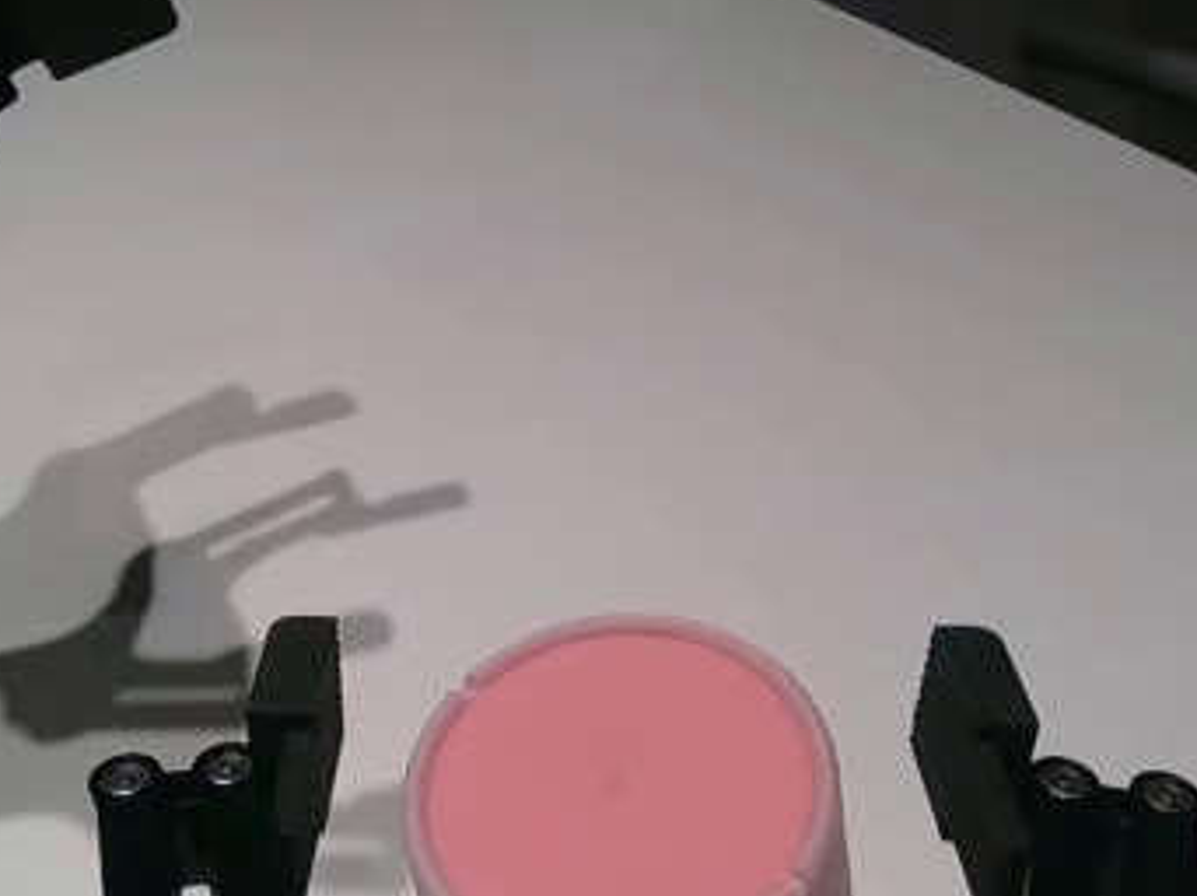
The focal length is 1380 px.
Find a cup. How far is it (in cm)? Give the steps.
Position in the image: (624, 796)
Edge pixels: (407, 785), (837, 781)
Size in the image = √((837 − 407)² + (785 − 781)²) = 430 px
True size ≈ 5.2 cm
Distance = focal length × true size / size in the image = 1380 × 5.2 / 430 = 16.7 cm
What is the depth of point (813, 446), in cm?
32.7
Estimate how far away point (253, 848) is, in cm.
14.6
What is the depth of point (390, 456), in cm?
34.3
